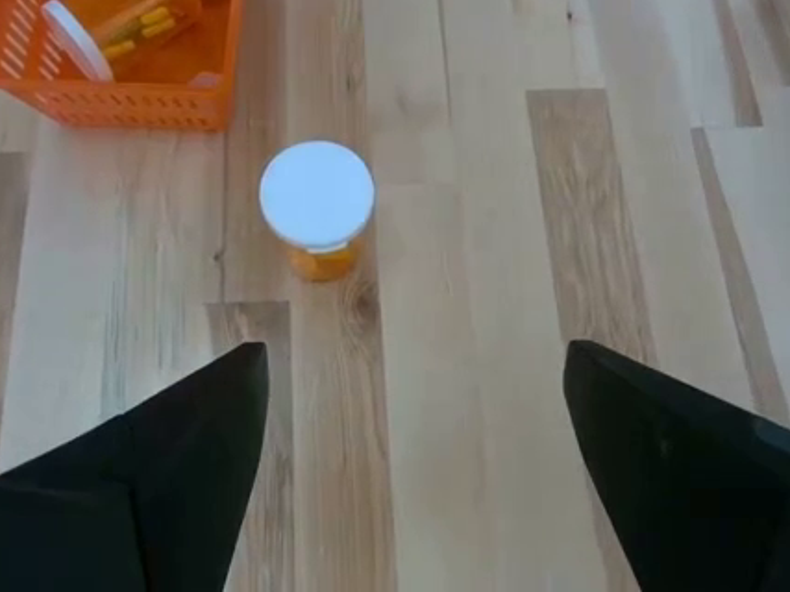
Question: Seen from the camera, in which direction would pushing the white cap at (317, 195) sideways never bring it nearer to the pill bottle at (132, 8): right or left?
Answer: right

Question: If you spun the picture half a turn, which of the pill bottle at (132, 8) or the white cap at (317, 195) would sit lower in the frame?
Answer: the pill bottle

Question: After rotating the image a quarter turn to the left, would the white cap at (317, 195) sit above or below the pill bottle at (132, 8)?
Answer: above

